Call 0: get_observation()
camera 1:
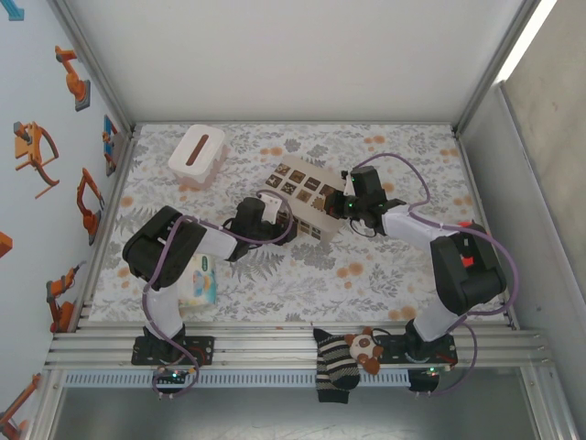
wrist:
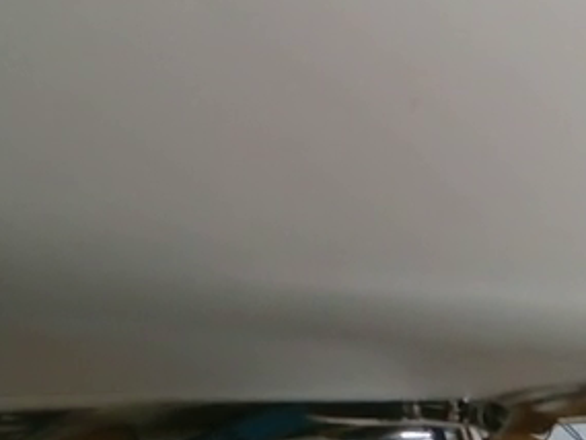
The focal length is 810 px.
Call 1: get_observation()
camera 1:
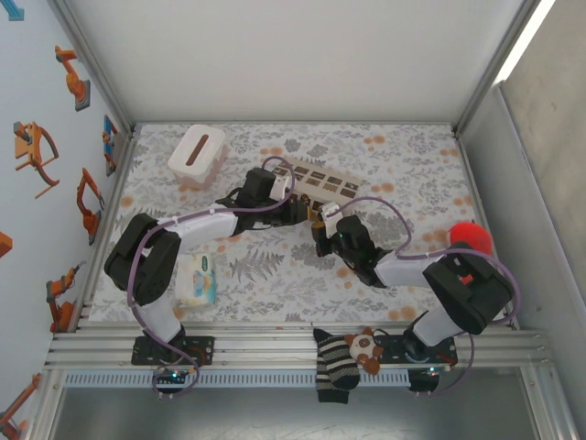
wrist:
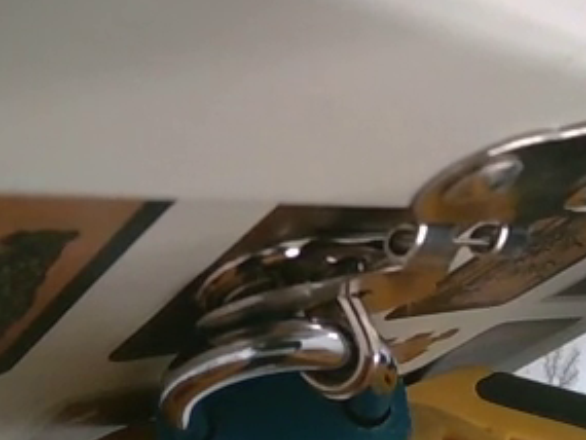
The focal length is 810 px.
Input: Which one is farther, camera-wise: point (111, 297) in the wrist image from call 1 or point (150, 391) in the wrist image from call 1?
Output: point (150, 391) in the wrist image from call 1
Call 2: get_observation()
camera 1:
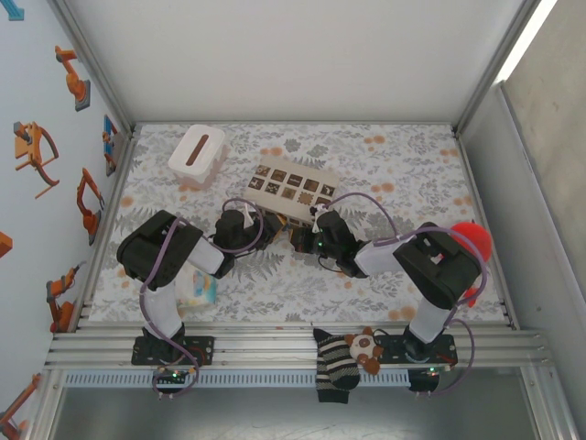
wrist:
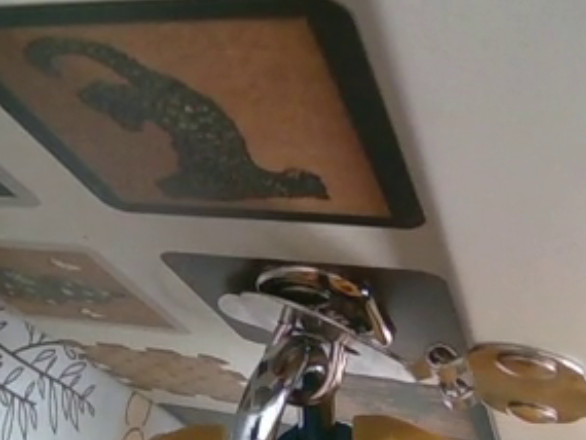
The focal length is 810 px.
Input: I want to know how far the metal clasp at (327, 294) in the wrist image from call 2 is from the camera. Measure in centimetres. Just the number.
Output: 7.8
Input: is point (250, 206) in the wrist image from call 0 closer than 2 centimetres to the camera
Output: No
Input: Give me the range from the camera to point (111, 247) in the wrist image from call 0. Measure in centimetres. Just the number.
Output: 4.2
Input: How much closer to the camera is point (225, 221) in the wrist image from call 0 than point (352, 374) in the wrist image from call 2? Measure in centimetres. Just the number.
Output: 6.0
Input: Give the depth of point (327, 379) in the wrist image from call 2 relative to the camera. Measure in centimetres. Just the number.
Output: 8.2
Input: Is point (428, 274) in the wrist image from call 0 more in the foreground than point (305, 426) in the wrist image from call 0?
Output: Yes
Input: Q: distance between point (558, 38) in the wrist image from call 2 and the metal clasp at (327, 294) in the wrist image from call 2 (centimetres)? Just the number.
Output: 4.1
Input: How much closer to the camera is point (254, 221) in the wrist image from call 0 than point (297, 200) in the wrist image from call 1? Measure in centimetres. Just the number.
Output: 2.1
